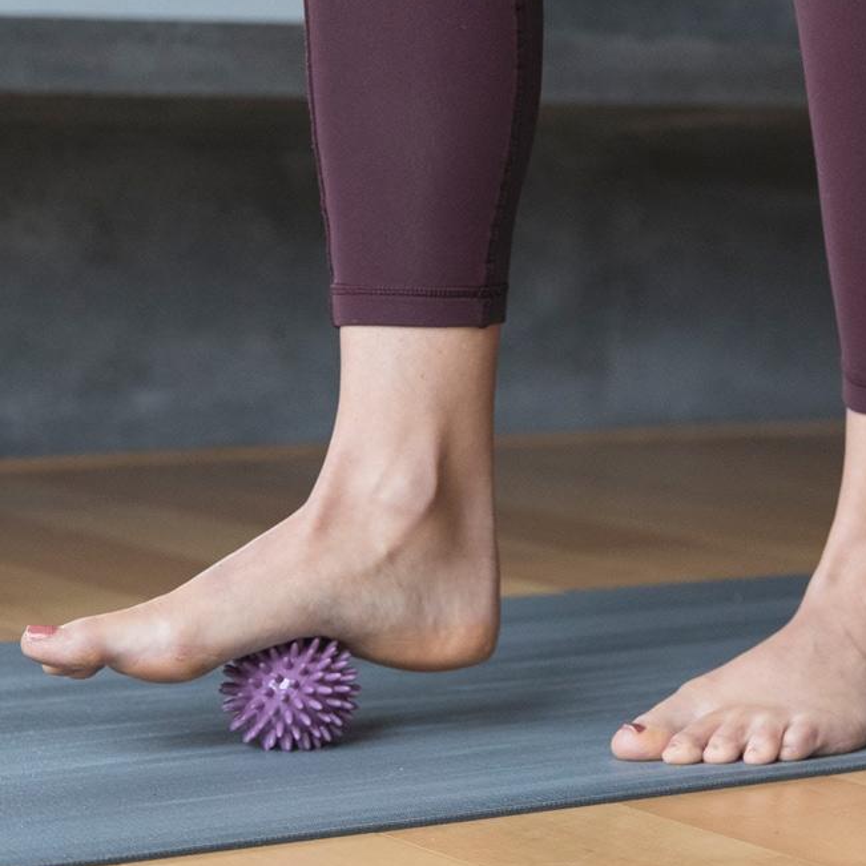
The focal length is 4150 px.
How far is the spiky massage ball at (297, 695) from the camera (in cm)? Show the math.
Endpoints: (220, 693), (358, 693)
Physical size ≈ 6.7 cm
Apparent size = 358 - 220 = 138 px
Depth = focal length × physical size / apparent size = 4150 × 6.7 / 138 = 201.5 cm
